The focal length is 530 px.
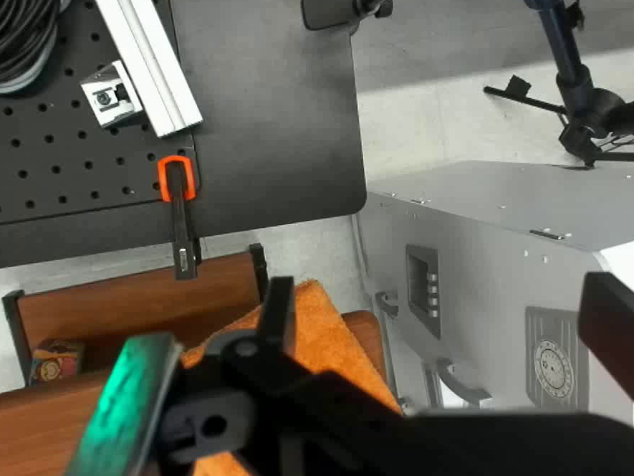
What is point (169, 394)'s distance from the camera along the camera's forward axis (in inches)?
4.01

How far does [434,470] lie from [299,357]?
15.38 inches

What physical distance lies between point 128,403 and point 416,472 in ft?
0.180

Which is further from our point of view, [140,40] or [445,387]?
[445,387]

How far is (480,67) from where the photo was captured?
49.29 inches

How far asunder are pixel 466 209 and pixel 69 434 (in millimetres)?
507

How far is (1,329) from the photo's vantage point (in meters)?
1.143

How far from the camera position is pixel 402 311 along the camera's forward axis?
3.110ft

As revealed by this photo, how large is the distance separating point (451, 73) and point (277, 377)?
1.257 m

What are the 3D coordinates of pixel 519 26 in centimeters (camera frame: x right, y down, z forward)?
(49.2, -51.6, 125.5)

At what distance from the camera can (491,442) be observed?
87mm

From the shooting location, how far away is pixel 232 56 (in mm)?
480

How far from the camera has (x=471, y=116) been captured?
1.268 meters

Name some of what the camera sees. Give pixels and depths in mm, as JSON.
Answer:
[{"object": "towel", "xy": [333, 339], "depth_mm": 460}, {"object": "white machine", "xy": [547, 295], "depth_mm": 485}]

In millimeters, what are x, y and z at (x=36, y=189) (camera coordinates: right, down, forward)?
(-238, -41, 463)

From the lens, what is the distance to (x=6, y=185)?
1.505ft

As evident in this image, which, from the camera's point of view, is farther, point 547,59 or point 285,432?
point 547,59
